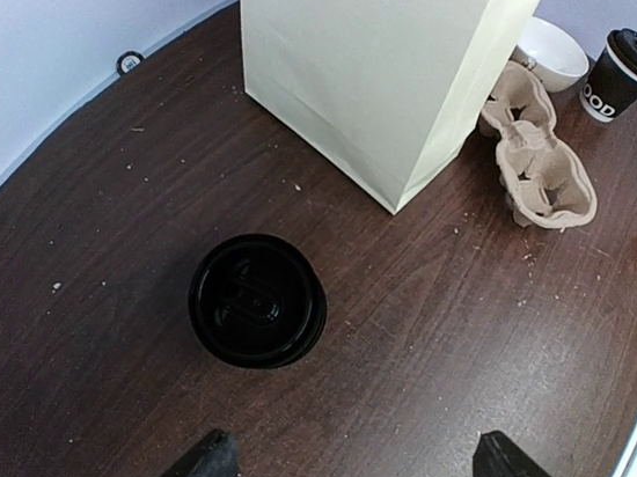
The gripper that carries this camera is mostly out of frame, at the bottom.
Input: Looking at the image, does the bag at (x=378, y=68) sit to the right of the end effector? Return JSON.
Output: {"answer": true}
Input: Need to know: does aligning with the carrier require a leftward move of the jaws? Return JSON.
Output: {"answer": false}
Input: Would the gripper still be short of the carrier after advancing 18 cm in the direction it points? Return JSON.
Output: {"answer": true}
